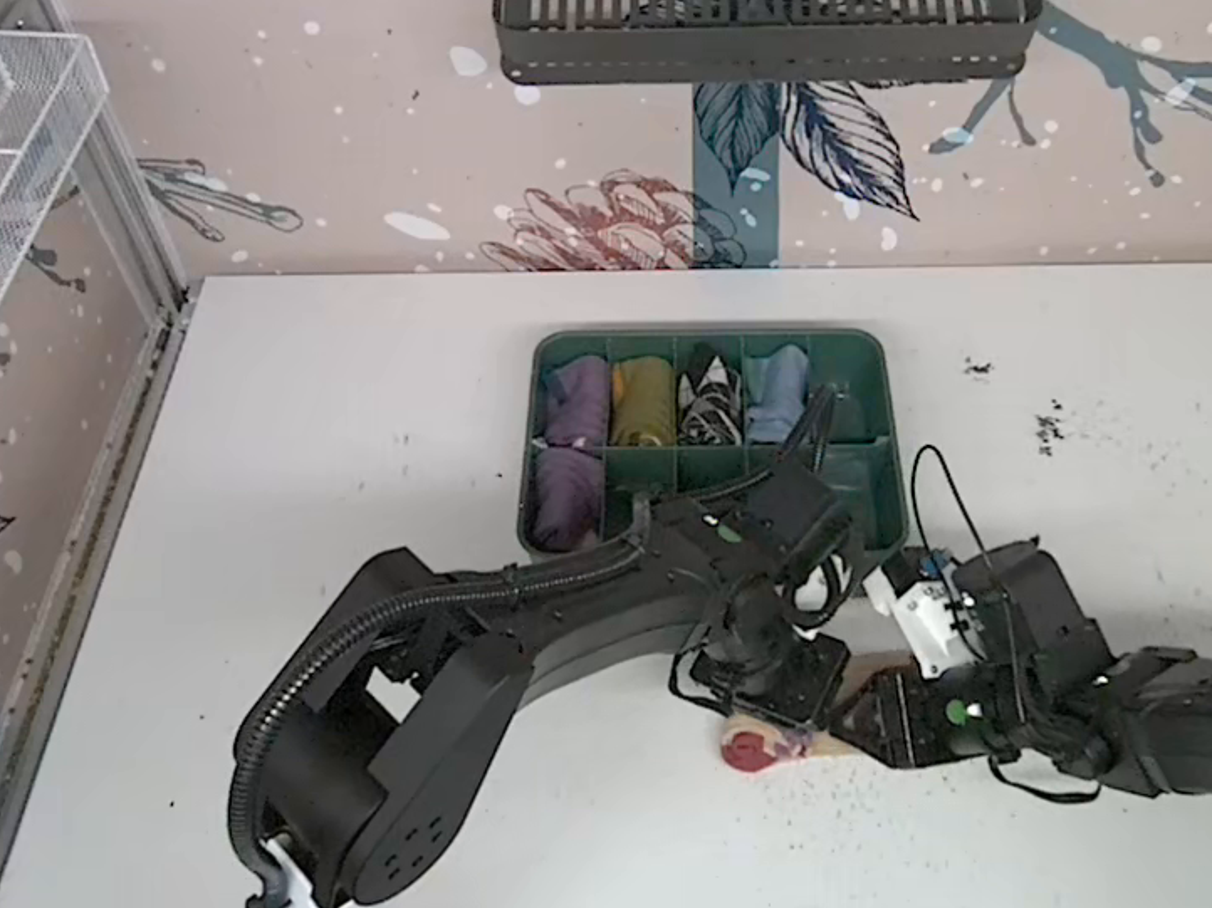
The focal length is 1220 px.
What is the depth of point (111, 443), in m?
1.17
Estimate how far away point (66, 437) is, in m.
1.15
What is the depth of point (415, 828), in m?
0.51
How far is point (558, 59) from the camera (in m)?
0.93
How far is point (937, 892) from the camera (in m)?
0.85
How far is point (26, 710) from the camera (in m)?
0.99
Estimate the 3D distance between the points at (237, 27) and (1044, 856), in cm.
92.8
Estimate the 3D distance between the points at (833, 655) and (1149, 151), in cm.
62.9
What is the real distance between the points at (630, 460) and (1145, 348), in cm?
52.3
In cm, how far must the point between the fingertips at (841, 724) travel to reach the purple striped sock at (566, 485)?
28.2
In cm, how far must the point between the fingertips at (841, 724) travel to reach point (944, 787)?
8.8
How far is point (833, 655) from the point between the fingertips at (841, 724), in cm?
9.7
